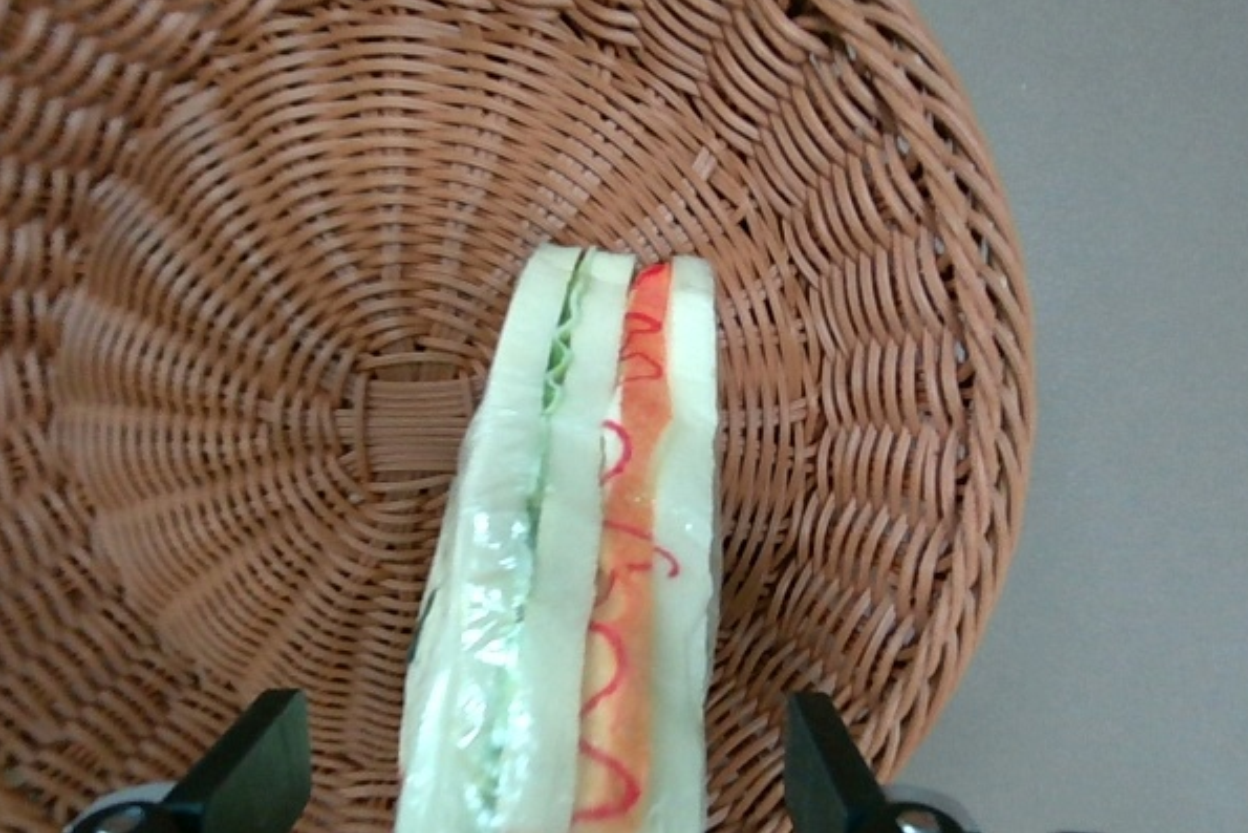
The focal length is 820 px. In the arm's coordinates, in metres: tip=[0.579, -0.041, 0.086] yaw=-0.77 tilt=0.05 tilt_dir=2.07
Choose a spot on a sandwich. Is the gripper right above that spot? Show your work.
Sandwich: at (590, 557)
Going straight down, the gripper lands at: (553, 703)
Error right in the image ≈ 0.008 m
Error up in the image ≈ 0.033 m
Image right, in the arm's axes = (cos(yaw), sin(yaw)) = (cos(-0.77), sin(-0.77)) = (0.718, -0.696)
Image up, in the arm's axes = (-sin(yaw), cos(yaw)) = (0.696, 0.718)
Move = error right * image right + error up * image up = 0.008 * (0.718, -0.696) + 0.033 * (0.696, 0.718) = (0.029, 0.018) m
New position = tip + move = (0.579, -0.041) + (0.029, 0.018) = (0.608, -0.023) m
Distance to move = sqrt(0.029^2 + 0.018^2) = 0.034 m
Lined up (within 0.02 m)? 0.034 >= 0.02, so no
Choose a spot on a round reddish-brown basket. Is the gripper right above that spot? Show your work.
Round reddish-brown basket: at (189, 349)
Going straight down, the gripper lands at: (553, 703)
Error right in the image ≈ -0.105 m
Error up in the image ≈ 0.070 m
Image right, in the arm's axes = (cos(yaw), sin(yaw)) = (cos(-0.77), sin(-0.77)) = (0.718, -0.696)
Image up, in the arm's axes = (-sin(yaw), cos(yaw)) = (0.696, 0.718)
Move = error right * image right + error up * image up = -0.105 * (0.718, -0.696) + 0.070 * (0.696, 0.718) = (-0.027, 0.123) m
New position = tip + move = (0.579, -0.041) + (-0.027, 0.123) = (0.552, 0.082) m
Distance to move = sqrt((-0.027)^2 + 0.123^2) = 0.126 m
Lined up (within 0.02 m)? 0.126 >= 0.02, so no
